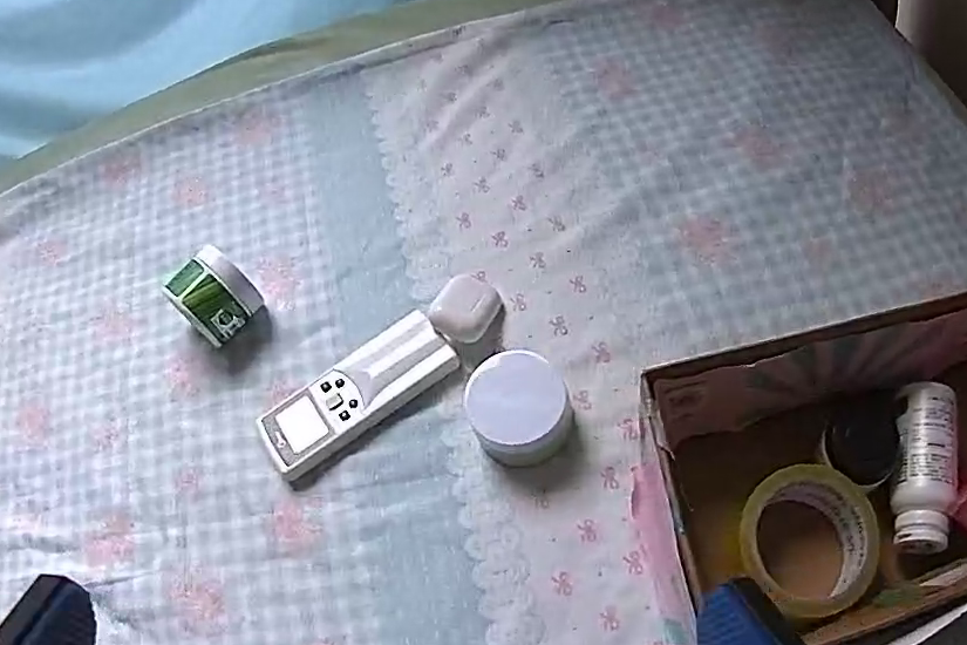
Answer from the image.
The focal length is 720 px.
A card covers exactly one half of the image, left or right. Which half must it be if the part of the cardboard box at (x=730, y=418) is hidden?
right

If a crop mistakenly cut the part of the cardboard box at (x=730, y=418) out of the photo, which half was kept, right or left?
left

